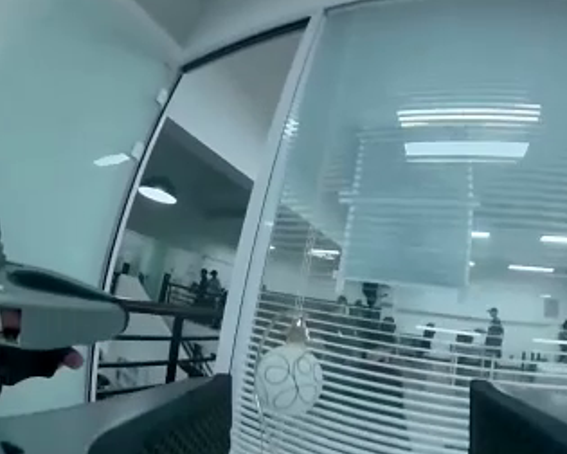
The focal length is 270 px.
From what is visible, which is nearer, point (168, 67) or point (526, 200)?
point (526, 200)

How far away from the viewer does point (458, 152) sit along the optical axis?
1.823 feet

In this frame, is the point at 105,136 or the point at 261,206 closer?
the point at 261,206

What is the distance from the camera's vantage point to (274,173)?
2.702ft

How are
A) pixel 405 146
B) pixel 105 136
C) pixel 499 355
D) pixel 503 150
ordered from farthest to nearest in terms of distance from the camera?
pixel 105 136, pixel 405 146, pixel 503 150, pixel 499 355

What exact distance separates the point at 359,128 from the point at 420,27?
463 millimetres

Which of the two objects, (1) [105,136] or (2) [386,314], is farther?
(1) [105,136]

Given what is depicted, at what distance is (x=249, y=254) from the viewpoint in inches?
30.05

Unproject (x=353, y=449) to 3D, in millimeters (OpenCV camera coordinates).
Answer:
(131, 485, 469)

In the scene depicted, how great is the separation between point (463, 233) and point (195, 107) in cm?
166.6

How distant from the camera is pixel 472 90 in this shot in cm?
57.5

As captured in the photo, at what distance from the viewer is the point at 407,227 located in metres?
0.575

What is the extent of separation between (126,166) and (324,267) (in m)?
1.195

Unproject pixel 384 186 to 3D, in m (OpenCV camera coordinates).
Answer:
(0.246, -0.104, 0.638)

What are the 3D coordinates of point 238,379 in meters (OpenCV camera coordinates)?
(-0.135, 0.407, 0.684)

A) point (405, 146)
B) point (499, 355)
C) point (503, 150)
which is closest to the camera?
point (499, 355)

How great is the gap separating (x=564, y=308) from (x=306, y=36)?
121.8 cm

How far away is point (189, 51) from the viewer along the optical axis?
1.481 meters

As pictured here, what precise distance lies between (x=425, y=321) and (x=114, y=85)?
163.9 cm

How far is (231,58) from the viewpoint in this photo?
1.394 m

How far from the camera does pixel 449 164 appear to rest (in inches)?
22.03

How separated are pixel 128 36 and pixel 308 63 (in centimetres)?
104.3

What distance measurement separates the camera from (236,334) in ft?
2.341
